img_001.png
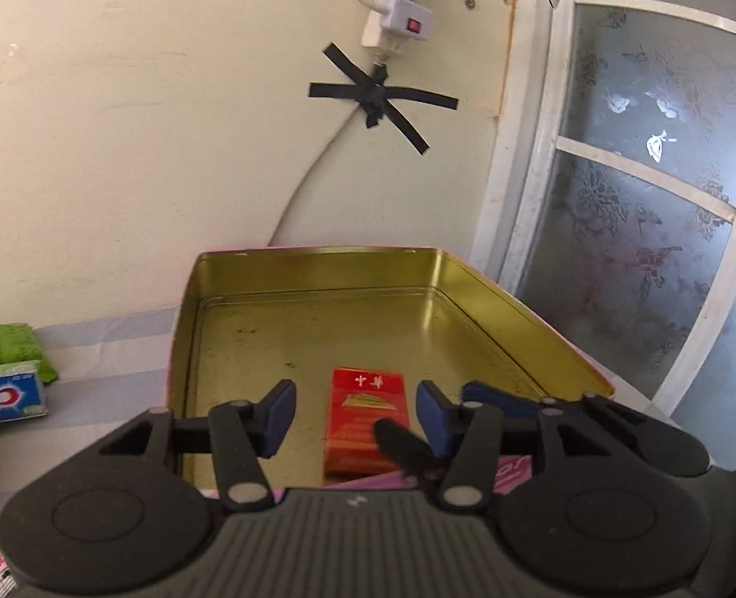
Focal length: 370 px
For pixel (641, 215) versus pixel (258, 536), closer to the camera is pixel (258, 536).
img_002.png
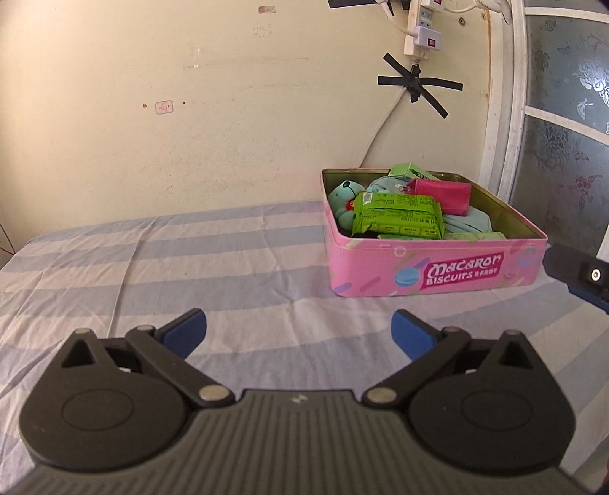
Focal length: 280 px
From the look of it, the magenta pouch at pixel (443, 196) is 37.3 centimeters from the camera.
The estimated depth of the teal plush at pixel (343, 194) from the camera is 42.0 centimeters.
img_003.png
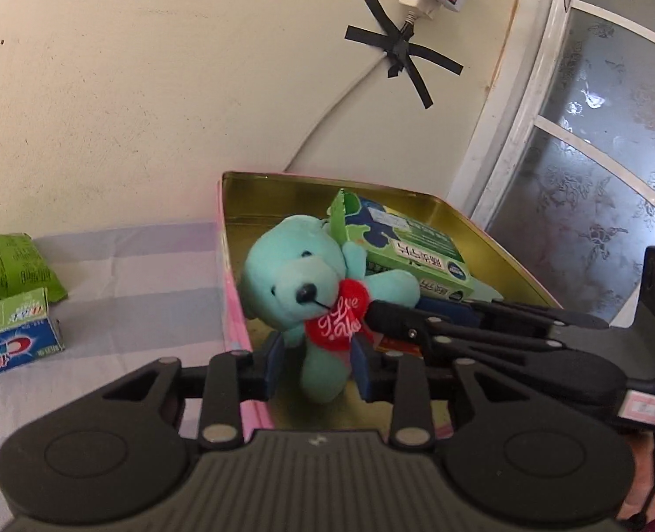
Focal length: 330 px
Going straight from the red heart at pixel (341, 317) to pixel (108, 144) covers 27.5 centimeters.
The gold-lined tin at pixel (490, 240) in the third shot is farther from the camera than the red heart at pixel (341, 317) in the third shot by 19.3 centimeters.
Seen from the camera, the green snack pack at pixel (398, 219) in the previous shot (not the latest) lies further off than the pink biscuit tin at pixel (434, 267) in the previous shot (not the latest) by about 5.9 centimeters.
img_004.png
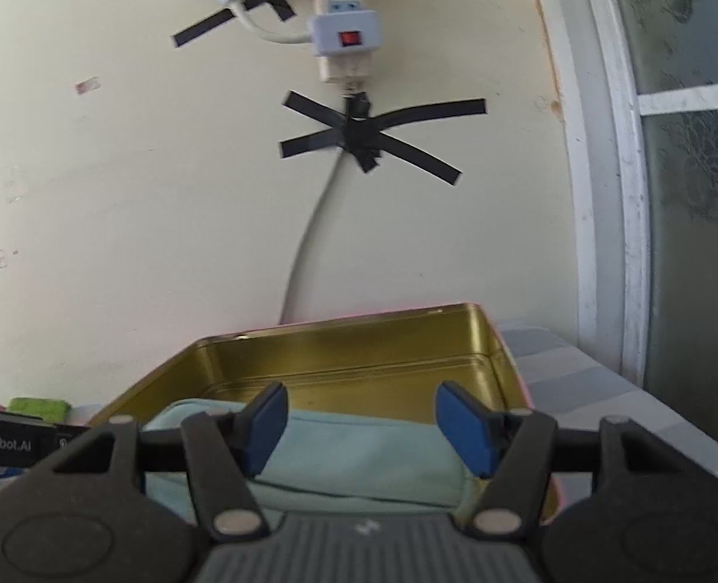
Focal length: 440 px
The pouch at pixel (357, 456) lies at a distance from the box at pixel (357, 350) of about 19.5 centimeters.
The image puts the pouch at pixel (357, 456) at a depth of 24.1 centimeters.
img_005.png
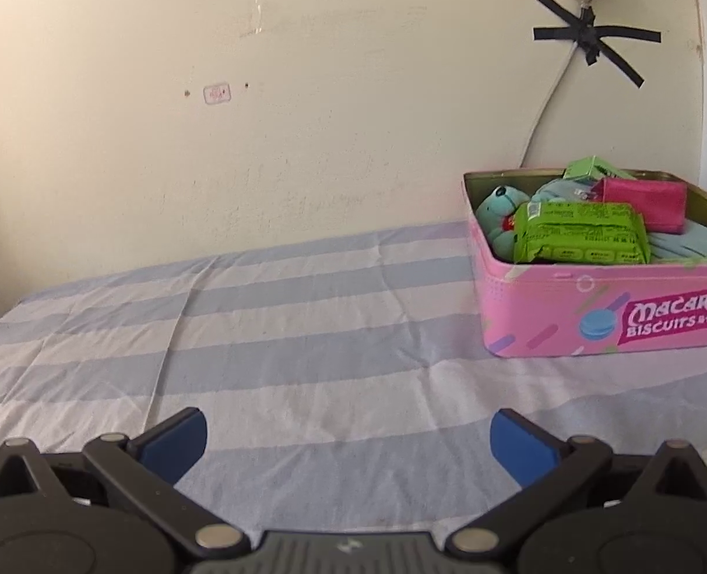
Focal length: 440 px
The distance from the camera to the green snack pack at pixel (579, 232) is 32.0 centimeters.
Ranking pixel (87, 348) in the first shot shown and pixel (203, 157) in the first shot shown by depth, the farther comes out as pixel (203, 157) in the first shot shown.
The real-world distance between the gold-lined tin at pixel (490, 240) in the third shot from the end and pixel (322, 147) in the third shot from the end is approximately 23.3 centimeters.
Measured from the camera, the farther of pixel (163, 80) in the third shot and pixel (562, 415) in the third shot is pixel (163, 80) in the third shot.
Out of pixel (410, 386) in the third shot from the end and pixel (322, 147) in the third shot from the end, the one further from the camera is pixel (322, 147) in the third shot from the end.
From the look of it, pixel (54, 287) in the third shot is 19.0 centimeters from the camera.
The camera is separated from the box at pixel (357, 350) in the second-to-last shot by 43.2 centimeters.
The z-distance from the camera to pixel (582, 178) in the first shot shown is 46.5 centimeters.
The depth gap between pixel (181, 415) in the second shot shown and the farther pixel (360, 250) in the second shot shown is 21.6 centimeters.
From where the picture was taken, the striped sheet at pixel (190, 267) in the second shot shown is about 35.2 centimeters away.
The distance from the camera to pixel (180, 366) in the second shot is 7.1 centimeters.
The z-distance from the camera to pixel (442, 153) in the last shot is 52.6 centimeters.
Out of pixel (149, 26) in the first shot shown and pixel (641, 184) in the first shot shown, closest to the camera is pixel (149, 26) in the first shot shown.
